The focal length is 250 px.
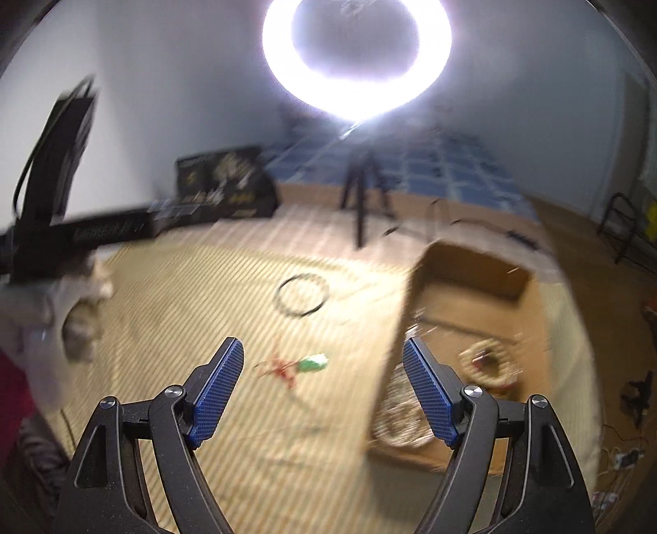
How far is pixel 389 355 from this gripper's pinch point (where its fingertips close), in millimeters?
106

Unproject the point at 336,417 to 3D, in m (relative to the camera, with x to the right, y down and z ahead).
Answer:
(0.014, 0.144, 0.224)

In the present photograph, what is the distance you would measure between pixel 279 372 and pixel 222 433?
9.7cm

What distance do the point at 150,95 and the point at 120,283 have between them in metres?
0.490

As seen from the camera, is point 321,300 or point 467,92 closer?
point 321,300

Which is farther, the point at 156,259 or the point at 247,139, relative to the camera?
the point at 247,139

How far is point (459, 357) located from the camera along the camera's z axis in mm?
250

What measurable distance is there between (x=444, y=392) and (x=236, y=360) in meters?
0.088

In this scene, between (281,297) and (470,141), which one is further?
(470,141)

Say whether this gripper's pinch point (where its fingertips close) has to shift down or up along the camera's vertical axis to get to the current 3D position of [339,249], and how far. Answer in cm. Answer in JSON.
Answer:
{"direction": "up", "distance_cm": 7.5}

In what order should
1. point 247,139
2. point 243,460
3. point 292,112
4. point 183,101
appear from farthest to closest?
point 292,112 > point 247,139 > point 183,101 > point 243,460

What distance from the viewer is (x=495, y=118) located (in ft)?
3.456

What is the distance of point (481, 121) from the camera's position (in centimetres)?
110.7

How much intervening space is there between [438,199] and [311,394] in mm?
492

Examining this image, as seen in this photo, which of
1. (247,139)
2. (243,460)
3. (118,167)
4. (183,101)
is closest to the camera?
(243,460)

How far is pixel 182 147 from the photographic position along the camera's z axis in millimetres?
596

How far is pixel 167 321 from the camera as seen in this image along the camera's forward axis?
0.322 m

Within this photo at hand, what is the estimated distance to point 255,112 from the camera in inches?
34.16

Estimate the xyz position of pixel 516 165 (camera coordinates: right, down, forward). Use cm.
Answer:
(126.5, -70.4, 118.2)

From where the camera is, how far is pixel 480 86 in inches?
37.56

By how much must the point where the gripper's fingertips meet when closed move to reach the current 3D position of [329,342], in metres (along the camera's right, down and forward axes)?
(0.006, 0.045, 0.160)

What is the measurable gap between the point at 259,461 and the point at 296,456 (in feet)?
0.126

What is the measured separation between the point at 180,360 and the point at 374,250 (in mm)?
335

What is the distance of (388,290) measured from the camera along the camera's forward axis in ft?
1.111

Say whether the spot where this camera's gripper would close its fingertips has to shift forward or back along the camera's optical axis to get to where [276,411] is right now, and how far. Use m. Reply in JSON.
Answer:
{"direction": "forward", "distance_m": 0.103}

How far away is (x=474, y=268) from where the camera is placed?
302mm

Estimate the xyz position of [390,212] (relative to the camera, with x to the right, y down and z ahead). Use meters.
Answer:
(0.130, -0.116, 0.468)
